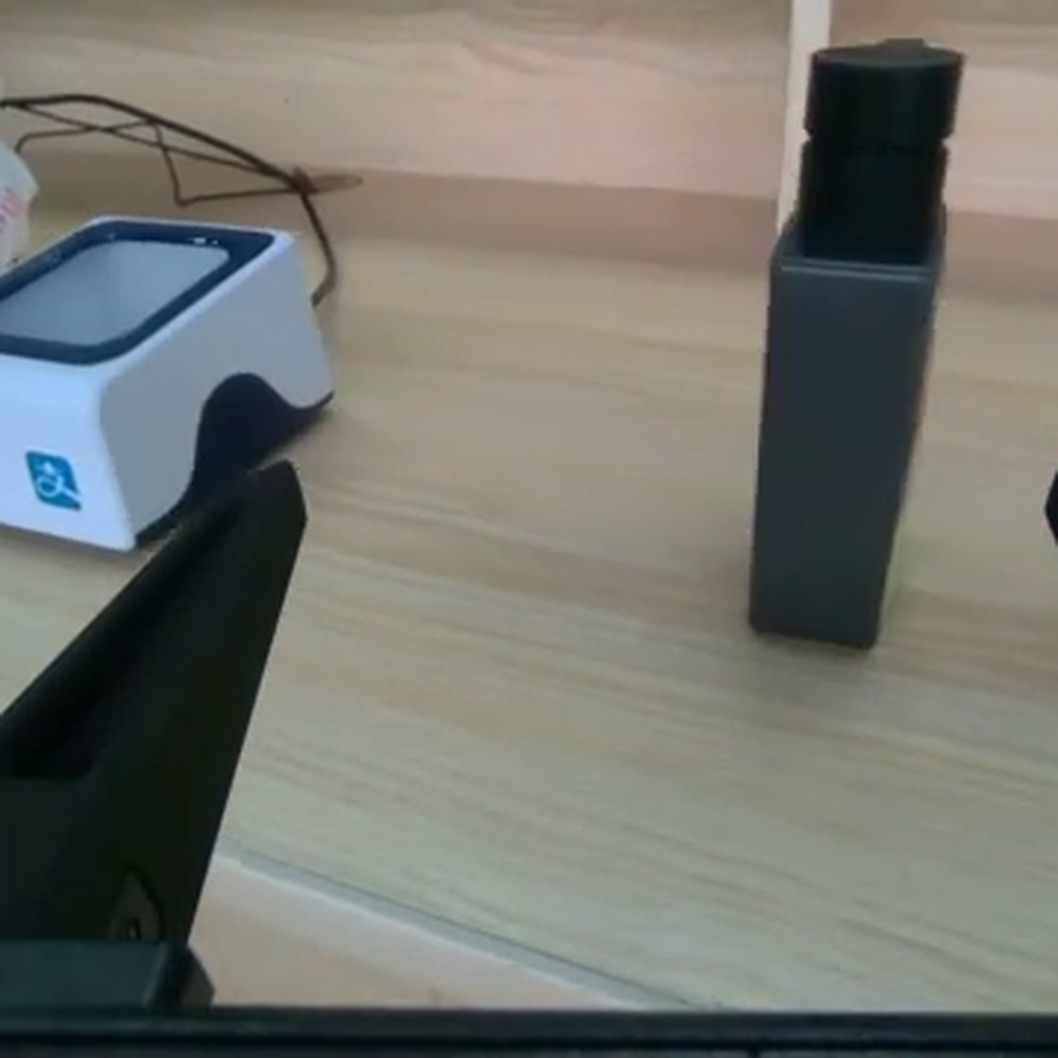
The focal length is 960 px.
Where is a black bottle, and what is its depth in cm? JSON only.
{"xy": [862, 236], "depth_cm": 20.2}
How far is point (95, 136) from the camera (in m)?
0.748
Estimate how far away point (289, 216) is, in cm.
60.8
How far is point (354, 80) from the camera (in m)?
0.657
